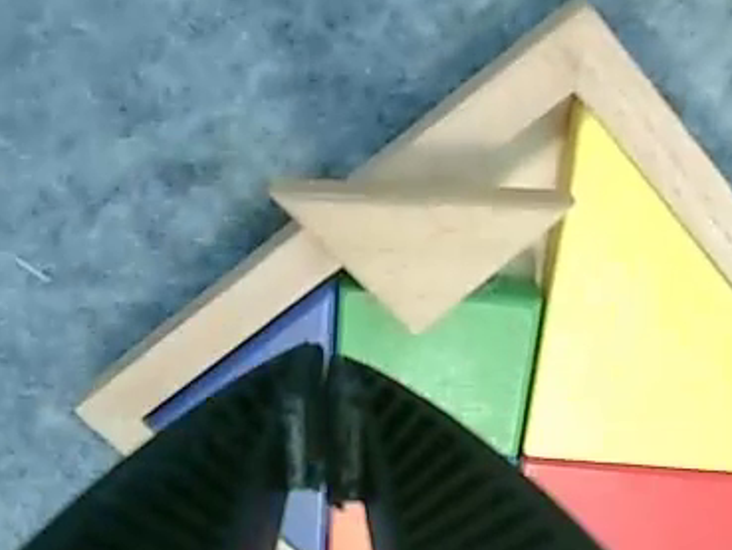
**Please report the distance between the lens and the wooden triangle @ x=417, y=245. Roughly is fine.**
Approx. 14 centimetres

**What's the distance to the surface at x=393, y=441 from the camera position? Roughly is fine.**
Approx. 11 centimetres

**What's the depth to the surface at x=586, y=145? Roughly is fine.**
Approx. 14 centimetres

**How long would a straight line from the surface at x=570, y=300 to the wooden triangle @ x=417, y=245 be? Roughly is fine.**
Approx. 3 centimetres

